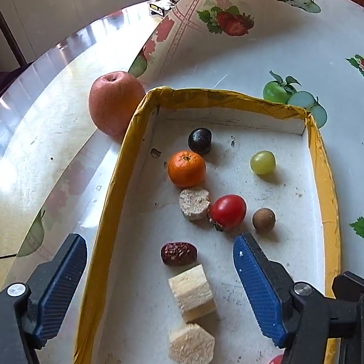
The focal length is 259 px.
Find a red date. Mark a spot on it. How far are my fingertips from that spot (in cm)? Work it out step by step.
Where the fingertips would meet: pixel (158, 237), depth ~ 13.1 cm
Red date: pixel (179, 253), depth ~ 19.7 cm
Forward = object depth - fingertip depth = 19.7 - 13.1 = 6.6 cm
Right of the fingertips ~ 1.6 cm
Down from the fingertips ~ 3.2 cm
Distance = sqrt(forward**2 + right**2 + down**2) = sqrt(6.6**2 + 1.6**2 + 3.2**2) = 7.5 cm
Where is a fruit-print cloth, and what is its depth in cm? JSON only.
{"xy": [361, 33], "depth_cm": 32.6}
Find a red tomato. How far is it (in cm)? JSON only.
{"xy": [227, 211], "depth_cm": 20.6}
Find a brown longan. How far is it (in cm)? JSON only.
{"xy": [264, 219], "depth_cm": 20.5}
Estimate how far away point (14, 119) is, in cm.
39.1
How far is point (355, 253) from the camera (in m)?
0.193
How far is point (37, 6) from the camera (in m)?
0.867
